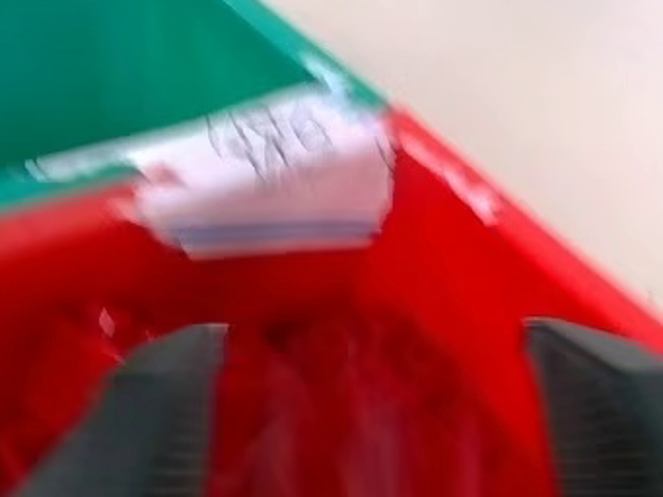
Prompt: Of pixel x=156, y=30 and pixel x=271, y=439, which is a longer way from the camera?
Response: pixel x=156, y=30

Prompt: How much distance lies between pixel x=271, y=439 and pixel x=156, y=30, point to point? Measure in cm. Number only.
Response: 15.0

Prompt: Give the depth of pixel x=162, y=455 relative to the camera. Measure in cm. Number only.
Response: 6.6

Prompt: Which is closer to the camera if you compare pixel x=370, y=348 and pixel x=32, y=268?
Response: pixel x=32, y=268

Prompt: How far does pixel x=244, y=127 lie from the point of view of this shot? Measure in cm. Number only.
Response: 16.7

